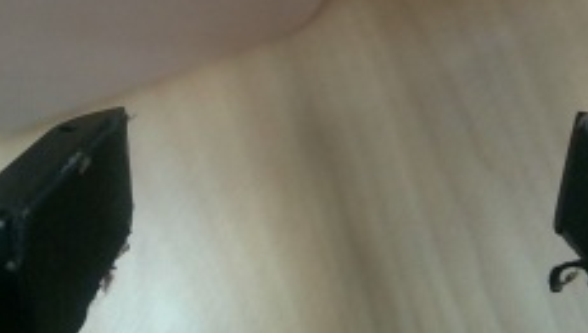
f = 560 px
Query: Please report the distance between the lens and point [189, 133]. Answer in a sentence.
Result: The z-distance from the camera to point [189, 133] is 20.3 centimeters.
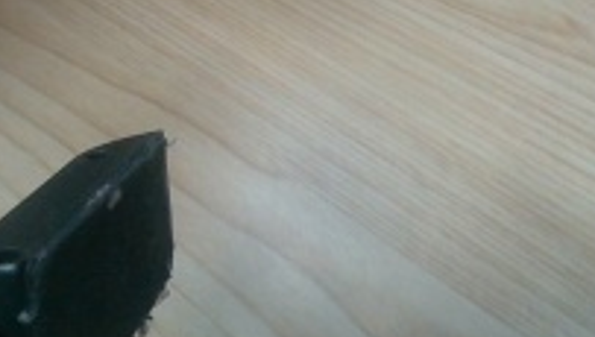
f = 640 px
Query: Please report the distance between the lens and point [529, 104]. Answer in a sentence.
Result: The z-distance from the camera to point [529, 104] is 16.7 centimeters.
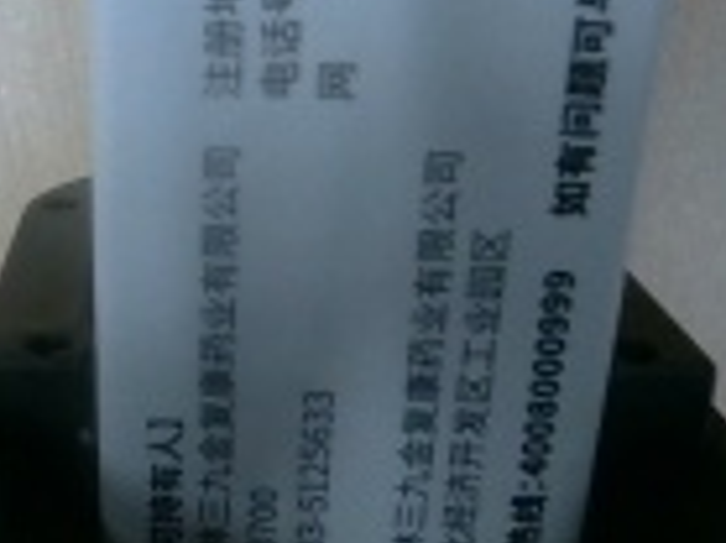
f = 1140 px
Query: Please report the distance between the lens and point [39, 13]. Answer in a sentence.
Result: The z-distance from the camera to point [39, 13] is 14.4 centimeters.
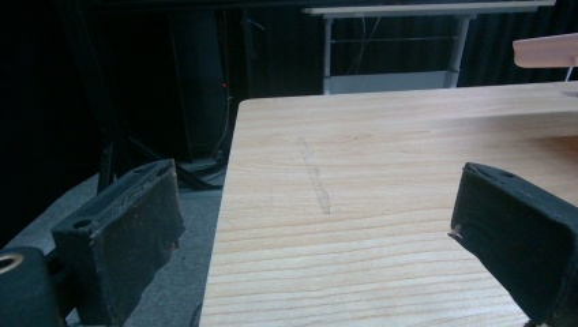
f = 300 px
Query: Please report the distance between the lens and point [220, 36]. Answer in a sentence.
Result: The z-distance from the camera to point [220, 36] is 116.5 centimeters.
